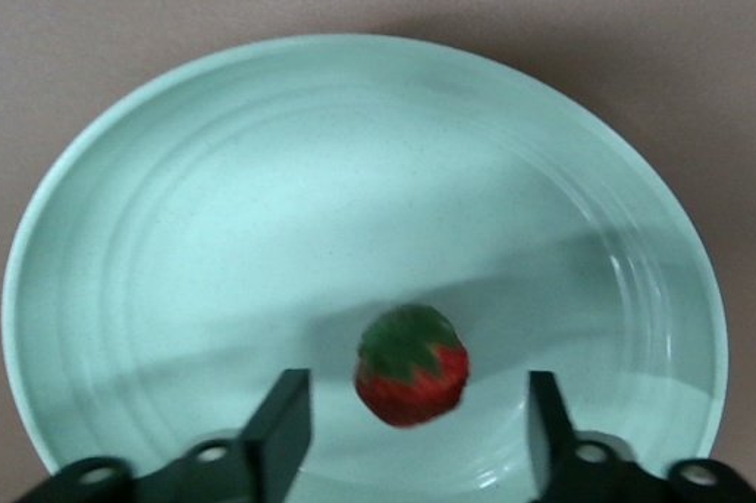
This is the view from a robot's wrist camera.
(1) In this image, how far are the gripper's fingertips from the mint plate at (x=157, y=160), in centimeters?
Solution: It's 9.8 cm.
